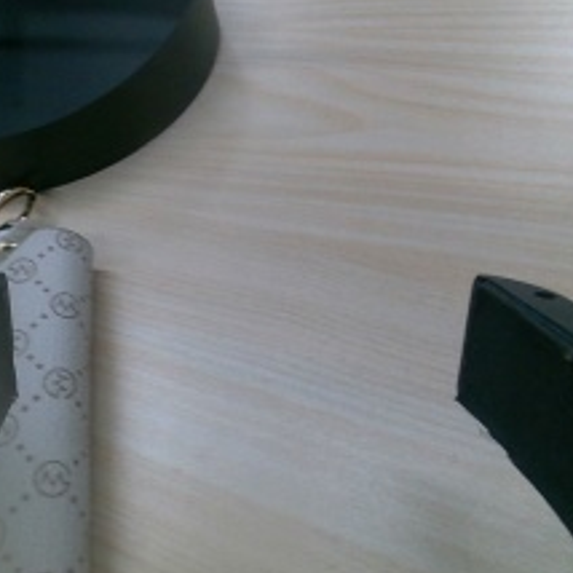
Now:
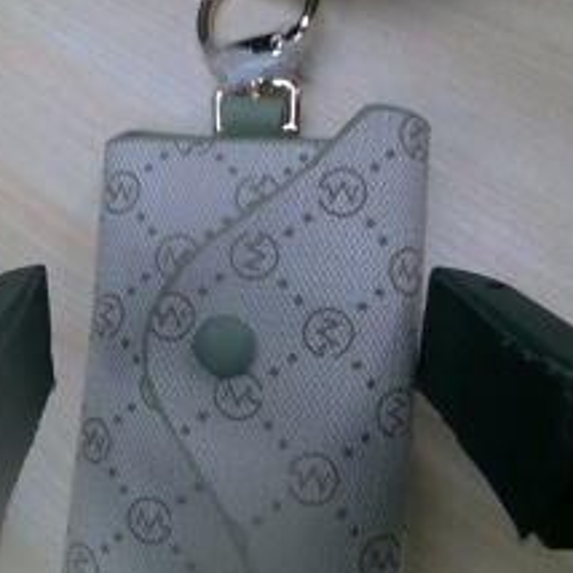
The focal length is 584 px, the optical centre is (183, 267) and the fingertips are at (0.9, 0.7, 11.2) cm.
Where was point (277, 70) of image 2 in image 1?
[10, 235]
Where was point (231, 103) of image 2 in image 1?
out of view
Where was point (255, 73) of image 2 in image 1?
out of view
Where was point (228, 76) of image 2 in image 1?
out of view
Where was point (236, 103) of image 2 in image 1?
out of view
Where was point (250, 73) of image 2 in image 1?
out of view
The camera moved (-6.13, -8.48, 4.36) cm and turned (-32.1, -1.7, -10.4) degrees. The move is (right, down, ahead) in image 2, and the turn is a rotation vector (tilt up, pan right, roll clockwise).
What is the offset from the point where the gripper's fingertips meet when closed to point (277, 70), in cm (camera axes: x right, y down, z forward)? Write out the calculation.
In image 1: (10, 235)
Lens distortion: small
Without the rotation = (10, 235) rotated by (32.1, 1.7, 10.4) degrees = (35, -182)
Disparity in y = -182 - 70 = -252 px
Pixels from centre = -182 - 267 = -449 px
Depth = (focal length * move down - pixels from centre * move ahead) / disparity = (584 * (-8.48) - (-449) * 4.36) / (-252) = (-4952.32 - (-1957.64)) / (-252) = -2994.68 / (-252) = 11.9 cm
Right of the camera = (x - centre x) * depth / focal length = (277 - 183) * 11.9 / 584 = 1.9 cm
Down from the camera = (y - centre y) * depth / focal length = (70 - 267) * 11.9 / 584 = -4.0 cm
From the fingertips = (right, down, depth) - fingertips = (1.9, -4.0, 11.9) - (0.9, 0.7, 11.2) = (1.0, -4.7, 0.7) cm
Would the fingertips close on that exact spot? no
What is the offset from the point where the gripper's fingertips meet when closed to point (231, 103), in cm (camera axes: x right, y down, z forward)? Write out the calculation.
In image 1: out of view, so can't triangulate
Depth ≈ 12.2 cm
Right of the camera = (x - centre x) * depth / focal length = (231 - 183) * 12.2 / 584 = 1.0 cm
Down from the camera = (y - centre y) * depth / focal length = (103 - 267) * 12.2 / 584 = -3.4 cm
From the fingertips = (right, down, depth) - fingertips = (1.0, -3.4, 12.2) - (0.9, 0.7, 11.2) = (0.1, -4.1, 1.0) cm
Would the fingertips close on that exact spot? no
